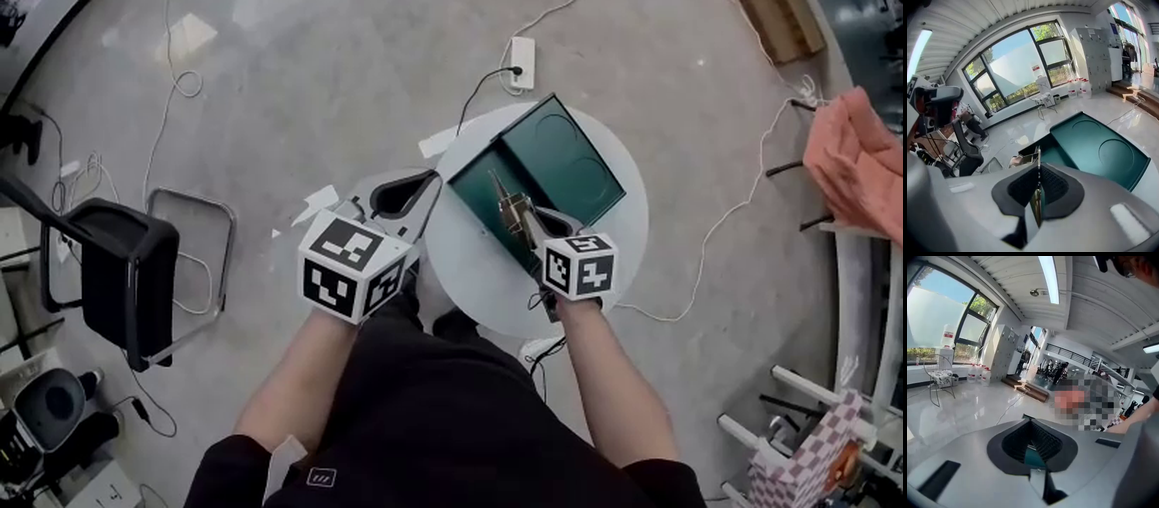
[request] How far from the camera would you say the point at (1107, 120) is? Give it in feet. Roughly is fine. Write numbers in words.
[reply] Three feet
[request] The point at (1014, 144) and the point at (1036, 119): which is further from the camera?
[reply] The point at (1036, 119)
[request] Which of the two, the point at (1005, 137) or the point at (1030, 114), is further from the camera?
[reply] The point at (1030, 114)
